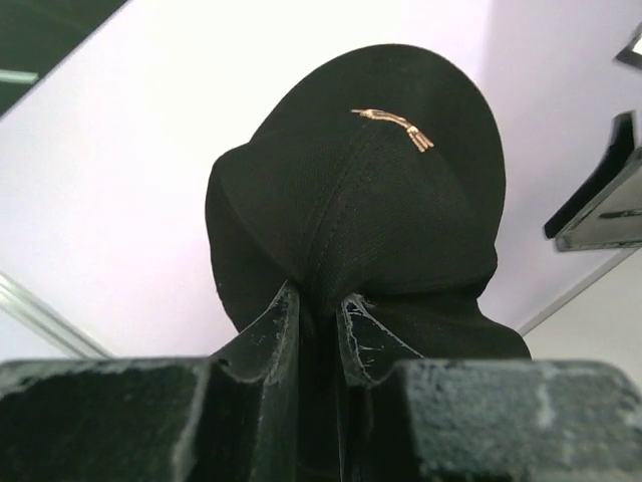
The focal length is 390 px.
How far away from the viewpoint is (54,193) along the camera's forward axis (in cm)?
61.6

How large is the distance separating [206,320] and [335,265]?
67.4 cm

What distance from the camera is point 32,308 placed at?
65.3cm

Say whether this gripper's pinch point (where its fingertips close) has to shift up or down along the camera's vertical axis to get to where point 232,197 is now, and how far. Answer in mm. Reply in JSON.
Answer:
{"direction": "up", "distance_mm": 34}

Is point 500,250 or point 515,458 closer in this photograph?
point 515,458

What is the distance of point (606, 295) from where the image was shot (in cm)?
80.7

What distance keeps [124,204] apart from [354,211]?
1.997 feet

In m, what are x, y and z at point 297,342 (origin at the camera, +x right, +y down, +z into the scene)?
(-0.007, 0.026, 0.101)

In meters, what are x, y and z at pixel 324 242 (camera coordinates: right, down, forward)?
(0.000, 0.000, 0.128)

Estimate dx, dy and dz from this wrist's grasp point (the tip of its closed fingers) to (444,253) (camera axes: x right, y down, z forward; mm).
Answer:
(50, -14, 7)

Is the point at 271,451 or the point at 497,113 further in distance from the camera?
the point at 497,113

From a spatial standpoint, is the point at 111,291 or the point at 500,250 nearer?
the point at 111,291

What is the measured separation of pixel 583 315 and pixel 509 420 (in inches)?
37.24

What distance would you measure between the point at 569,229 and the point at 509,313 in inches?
25.85

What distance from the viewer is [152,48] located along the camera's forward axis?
1.871 ft

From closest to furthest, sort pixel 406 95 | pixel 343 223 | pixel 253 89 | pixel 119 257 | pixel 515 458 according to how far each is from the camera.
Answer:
pixel 515 458, pixel 343 223, pixel 406 95, pixel 253 89, pixel 119 257

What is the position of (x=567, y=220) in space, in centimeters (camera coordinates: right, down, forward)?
(21.8, -1.9, 34.7)

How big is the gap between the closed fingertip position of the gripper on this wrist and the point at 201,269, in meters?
0.597

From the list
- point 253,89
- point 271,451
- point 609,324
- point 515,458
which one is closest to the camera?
point 515,458

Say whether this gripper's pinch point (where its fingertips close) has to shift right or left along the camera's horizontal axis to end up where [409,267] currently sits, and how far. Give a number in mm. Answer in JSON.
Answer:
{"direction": "right", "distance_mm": 34}

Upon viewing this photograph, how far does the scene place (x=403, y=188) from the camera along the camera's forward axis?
0.149m

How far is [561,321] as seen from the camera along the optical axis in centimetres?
82.6

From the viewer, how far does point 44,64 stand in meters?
0.539

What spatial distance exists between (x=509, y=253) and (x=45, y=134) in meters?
0.866

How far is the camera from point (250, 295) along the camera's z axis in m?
0.138

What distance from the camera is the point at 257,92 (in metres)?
0.619

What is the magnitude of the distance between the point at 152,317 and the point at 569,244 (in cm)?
67.5
